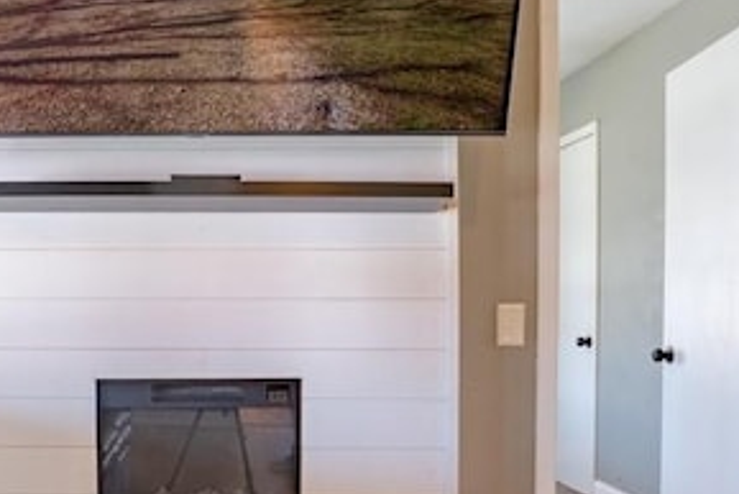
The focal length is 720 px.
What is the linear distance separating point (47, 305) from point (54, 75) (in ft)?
2.19

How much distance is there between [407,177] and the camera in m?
2.17

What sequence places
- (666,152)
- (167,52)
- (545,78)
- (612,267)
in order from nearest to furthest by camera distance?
(167,52), (545,78), (666,152), (612,267)

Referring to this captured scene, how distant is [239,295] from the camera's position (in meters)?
2.08

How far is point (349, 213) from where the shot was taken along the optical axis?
7.06 feet

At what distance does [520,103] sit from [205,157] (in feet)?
3.21

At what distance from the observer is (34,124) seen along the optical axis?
1.81 meters

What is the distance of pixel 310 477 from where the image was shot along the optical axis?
2.10 m

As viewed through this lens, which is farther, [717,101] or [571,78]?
[571,78]

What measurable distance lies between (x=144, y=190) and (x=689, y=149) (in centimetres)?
243

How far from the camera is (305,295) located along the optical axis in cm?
212

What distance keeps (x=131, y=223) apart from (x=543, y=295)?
1268mm

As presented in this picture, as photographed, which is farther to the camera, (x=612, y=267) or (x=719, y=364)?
(x=612, y=267)

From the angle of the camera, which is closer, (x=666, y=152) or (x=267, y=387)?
(x=267, y=387)

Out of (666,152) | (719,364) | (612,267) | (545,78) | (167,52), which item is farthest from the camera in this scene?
(612,267)

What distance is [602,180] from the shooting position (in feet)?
14.8

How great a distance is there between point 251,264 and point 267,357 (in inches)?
10.8

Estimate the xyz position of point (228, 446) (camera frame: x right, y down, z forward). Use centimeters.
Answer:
(-43, 59, 208)

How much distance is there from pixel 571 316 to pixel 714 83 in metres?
1.93

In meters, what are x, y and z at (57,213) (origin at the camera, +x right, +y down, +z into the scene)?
(-0.92, -0.10, 1.97)

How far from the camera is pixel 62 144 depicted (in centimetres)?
196

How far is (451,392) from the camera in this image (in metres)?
2.18

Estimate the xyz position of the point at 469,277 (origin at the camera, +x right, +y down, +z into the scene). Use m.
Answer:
(0.27, 0.10, 2.35)
